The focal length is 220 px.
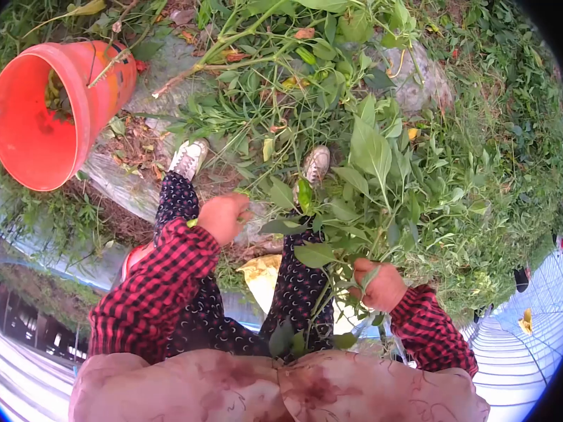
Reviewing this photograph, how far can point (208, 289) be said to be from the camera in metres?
0.43

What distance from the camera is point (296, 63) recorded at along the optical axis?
1.612ft

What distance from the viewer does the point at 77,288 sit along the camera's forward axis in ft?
4.24

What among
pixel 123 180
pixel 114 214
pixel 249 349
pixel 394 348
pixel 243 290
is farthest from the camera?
pixel 243 290

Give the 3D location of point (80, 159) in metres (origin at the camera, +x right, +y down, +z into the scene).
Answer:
(-0.360, -0.097, 0.258)

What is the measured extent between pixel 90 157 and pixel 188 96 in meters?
0.48

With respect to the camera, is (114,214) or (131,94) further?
(114,214)

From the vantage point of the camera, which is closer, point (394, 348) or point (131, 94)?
point (394, 348)

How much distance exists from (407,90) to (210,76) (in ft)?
2.00

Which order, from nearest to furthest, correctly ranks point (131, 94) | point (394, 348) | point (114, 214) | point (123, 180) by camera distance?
point (394, 348) → point (131, 94) → point (123, 180) → point (114, 214)

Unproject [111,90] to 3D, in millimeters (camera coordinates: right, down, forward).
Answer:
(-355, -263, 300)

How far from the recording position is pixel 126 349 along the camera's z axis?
15.6cm

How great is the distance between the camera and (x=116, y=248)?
88.9cm

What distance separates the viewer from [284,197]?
509 millimetres

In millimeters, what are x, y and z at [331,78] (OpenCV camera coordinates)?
(149, -375, 523)

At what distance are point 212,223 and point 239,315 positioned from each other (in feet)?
3.62

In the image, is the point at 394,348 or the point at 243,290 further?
the point at 243,290

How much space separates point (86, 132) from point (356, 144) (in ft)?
1.54

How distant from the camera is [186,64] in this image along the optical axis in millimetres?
442

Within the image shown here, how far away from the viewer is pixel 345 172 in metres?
0.40

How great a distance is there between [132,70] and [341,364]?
76.1 centimetres

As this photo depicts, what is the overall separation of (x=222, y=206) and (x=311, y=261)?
226 mm

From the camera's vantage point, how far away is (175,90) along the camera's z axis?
0.49 meters
